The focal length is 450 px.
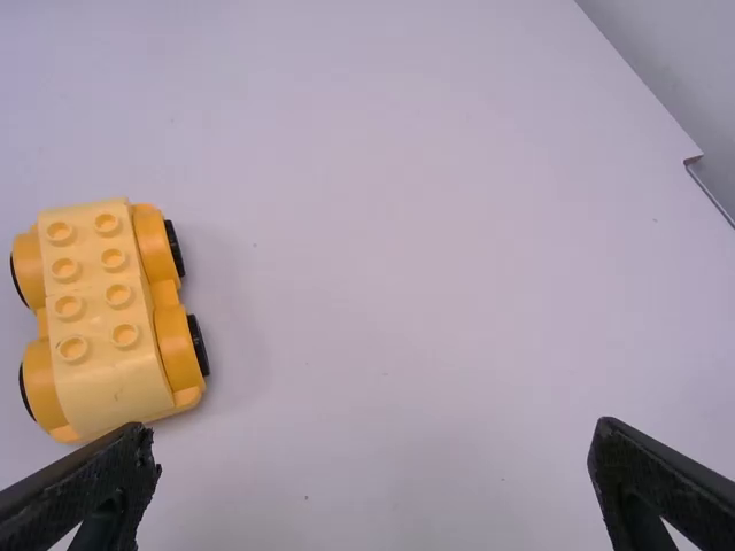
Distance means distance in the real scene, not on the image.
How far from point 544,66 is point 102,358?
36.0cm

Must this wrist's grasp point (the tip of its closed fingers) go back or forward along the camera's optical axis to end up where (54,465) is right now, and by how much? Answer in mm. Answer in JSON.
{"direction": "back", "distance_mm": 22}

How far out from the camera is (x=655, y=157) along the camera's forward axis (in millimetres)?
328

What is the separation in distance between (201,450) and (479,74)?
0.303 meters

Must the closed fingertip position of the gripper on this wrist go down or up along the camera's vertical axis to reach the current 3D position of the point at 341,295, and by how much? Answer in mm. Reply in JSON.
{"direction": "up", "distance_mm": 28}

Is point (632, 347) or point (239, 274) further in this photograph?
point (632, 347)

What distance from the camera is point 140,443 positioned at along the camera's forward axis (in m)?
0.091

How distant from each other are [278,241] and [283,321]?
1.73 inches

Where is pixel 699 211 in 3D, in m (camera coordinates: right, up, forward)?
(0.231, 0.048, 0.311)

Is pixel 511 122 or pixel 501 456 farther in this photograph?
pixel 511 122

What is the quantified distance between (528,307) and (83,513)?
0.219 m

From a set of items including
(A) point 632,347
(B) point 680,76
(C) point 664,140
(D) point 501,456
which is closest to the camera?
(D) point 501,456

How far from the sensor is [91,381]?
5.82 inches

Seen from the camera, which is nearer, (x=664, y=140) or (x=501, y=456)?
(x=501, y=456)

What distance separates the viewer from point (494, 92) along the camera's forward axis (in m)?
0.321

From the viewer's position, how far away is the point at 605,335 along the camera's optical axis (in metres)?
0.246

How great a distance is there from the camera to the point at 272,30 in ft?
0.991

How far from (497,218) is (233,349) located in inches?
6.56

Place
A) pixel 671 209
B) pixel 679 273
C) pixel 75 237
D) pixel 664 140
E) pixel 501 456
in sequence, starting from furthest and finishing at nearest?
1. pixel 664 140
2. pixel 671 209
3. pixel 679 273
4. pixel 501 456
5. pixel 75 237

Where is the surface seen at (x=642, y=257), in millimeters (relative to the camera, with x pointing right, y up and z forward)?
(171, 15, 279)

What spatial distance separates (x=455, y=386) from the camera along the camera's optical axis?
0.215 metres

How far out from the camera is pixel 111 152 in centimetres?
23.4

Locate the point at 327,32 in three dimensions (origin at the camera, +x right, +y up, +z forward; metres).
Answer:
(-0.029, 0.174, 0.313)

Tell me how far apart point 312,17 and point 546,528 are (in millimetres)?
340

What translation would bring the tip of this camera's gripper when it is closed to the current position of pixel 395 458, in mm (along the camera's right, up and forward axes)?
(11, -42, 100)

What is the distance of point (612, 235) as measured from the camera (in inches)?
11.11

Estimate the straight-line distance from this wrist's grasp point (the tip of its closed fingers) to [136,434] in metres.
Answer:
0.048
